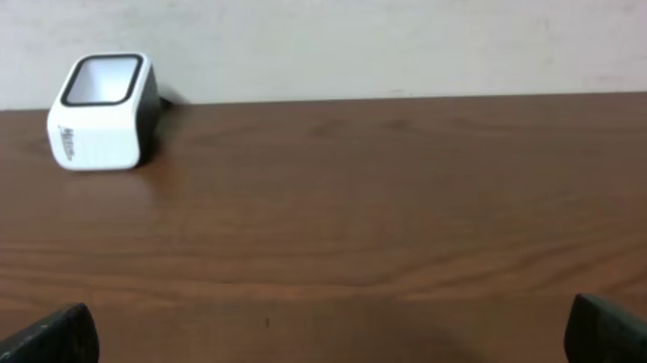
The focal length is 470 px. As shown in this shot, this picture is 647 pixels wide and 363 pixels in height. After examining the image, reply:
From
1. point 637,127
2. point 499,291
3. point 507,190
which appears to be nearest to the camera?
point 499,291

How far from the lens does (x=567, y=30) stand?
53.8cm

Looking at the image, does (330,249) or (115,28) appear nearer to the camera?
(330,249)

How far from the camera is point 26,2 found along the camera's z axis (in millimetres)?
531

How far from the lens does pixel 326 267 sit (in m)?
0.345

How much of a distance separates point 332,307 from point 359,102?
1.094 feet

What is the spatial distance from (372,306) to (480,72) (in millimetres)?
371

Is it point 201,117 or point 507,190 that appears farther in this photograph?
point 201,117

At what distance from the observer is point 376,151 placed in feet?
1.594

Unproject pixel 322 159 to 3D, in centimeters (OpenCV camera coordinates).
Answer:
(-0.1, -2.3, 47.5)

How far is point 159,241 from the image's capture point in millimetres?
375

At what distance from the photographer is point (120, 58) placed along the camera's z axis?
0.498 meters

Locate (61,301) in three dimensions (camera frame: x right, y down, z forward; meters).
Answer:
(-0.182, 0.083, 0.324)

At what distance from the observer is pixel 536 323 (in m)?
0.296

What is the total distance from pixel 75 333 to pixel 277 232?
29.5 centimetres

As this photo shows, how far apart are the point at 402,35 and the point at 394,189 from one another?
0.216 metres

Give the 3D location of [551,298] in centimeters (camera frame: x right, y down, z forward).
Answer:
(15.2, 7.8, 31.1)

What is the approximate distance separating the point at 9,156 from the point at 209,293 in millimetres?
333

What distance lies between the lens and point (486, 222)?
0.382 metres

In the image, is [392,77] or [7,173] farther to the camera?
[392,77]

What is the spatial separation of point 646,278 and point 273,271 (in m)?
0.262

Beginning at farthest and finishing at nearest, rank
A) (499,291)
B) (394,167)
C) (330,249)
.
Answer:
1. (394,167)
2. (330,249)
3. (499,291)

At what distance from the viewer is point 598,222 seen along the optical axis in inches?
14.83
